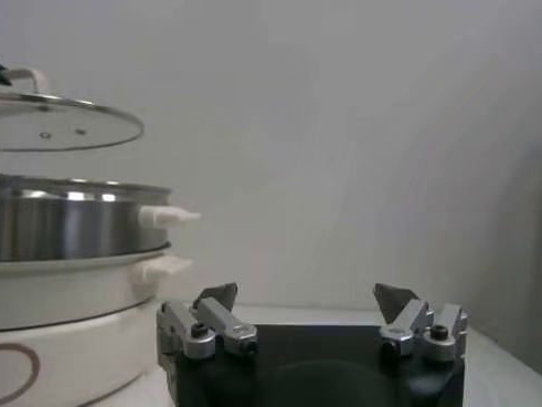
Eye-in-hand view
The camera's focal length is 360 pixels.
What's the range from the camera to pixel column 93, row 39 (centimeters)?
roughly 73.4 centimeters
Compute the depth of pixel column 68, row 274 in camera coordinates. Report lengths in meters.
roughly 0.338 meters
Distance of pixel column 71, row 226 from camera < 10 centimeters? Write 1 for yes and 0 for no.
0
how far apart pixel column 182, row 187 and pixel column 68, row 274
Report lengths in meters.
roughly 0.423 meters
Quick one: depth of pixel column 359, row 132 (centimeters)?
roughly 75.6 centimeters
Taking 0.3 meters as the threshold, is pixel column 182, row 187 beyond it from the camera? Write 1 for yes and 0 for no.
1
